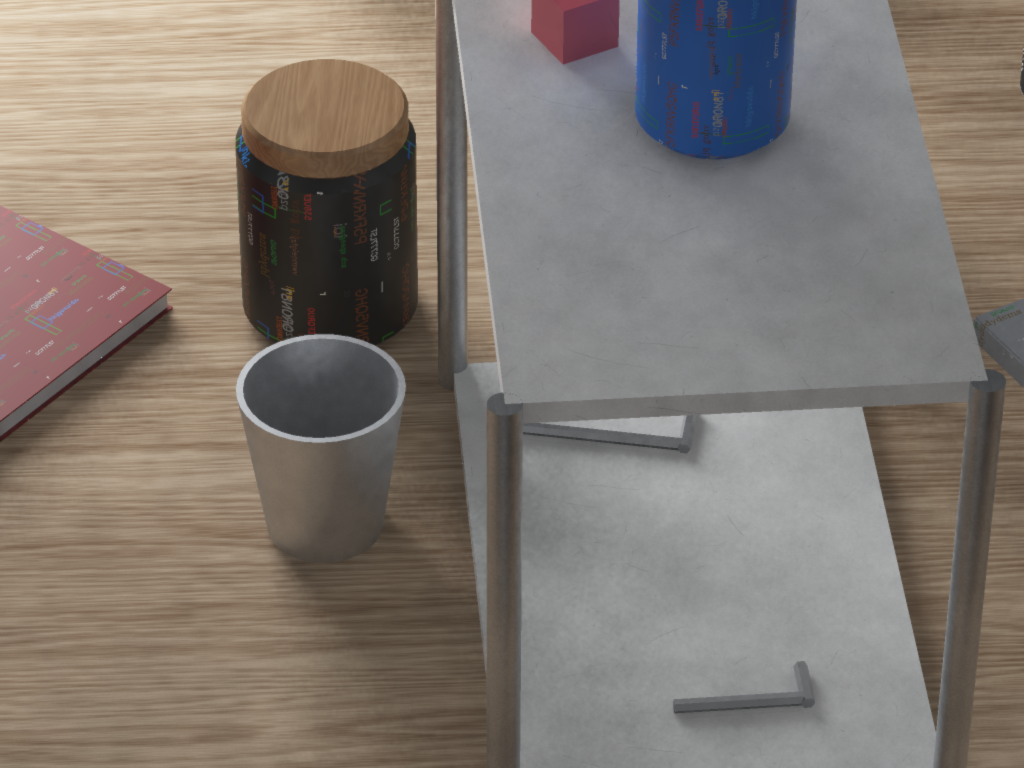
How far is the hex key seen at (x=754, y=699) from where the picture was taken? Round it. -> 179 cm.
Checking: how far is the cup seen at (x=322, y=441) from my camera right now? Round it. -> 182 cm.
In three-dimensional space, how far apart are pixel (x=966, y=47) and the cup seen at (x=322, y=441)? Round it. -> 52 cm.
